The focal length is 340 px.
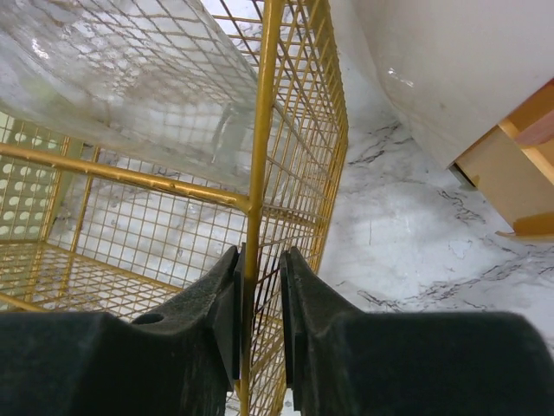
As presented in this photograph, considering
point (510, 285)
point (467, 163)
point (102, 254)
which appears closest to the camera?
point (467, 163)

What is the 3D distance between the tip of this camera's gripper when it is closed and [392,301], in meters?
0.17

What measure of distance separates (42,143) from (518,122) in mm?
357

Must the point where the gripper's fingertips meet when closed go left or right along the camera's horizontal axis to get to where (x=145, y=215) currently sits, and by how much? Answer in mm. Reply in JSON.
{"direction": "left", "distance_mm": 127}

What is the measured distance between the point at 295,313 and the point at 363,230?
215 mm

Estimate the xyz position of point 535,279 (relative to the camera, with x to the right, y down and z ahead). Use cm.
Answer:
(19.1, 5.2, 25.0)

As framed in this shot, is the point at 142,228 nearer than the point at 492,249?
No

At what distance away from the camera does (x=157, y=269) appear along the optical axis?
0.33 m

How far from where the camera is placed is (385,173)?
282mm

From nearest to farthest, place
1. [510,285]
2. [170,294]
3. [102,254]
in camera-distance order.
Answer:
[510,285] < [170,294] < [102,254]

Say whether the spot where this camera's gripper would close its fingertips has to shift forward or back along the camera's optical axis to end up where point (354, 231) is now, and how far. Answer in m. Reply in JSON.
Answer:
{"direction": "forward", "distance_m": 0.136}

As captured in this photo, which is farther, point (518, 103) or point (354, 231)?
point (354, 231)

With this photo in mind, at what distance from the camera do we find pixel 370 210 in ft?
0.93

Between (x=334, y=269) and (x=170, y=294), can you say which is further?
(x=170, y=294)

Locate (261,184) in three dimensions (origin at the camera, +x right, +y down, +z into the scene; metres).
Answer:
(-0.006, -0.008, 0.110)

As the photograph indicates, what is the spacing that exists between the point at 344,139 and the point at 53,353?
25.9 cm

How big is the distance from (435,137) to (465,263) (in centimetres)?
15.9

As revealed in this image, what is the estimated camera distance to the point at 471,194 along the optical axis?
0.26 m

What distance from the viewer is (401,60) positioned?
0.423ft

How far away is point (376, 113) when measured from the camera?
286mm

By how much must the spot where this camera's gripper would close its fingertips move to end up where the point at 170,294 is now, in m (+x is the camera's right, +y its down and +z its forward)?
(-0.097, 0.059, 0.170)

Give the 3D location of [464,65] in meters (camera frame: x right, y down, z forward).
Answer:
(0.056, -0.044, 0.101)

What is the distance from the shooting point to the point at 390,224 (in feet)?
0.91

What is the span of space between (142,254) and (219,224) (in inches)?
3.46

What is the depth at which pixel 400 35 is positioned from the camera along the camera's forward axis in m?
0.12

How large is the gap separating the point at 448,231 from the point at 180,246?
0.24 meters

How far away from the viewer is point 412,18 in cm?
11.0
